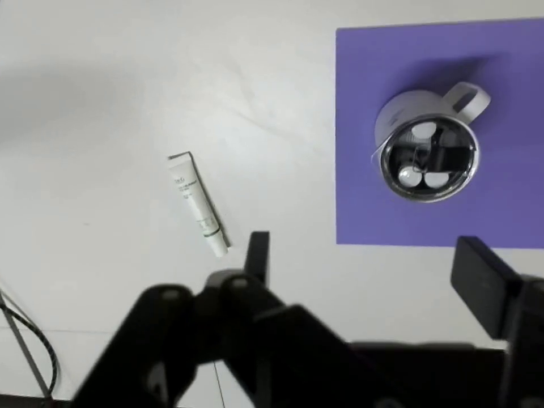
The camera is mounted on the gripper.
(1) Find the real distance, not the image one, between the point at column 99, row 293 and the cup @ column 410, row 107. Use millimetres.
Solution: They're about 522 mm apart.
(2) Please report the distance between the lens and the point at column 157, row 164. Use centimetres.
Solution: Close to 52.4 cm.
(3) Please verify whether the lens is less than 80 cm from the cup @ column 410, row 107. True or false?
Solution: true
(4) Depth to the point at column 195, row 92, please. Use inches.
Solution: Looks like 18.7 in.
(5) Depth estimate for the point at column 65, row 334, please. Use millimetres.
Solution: 696 mm, roughly.
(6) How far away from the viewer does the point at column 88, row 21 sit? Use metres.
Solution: Maybe 0.457 m.
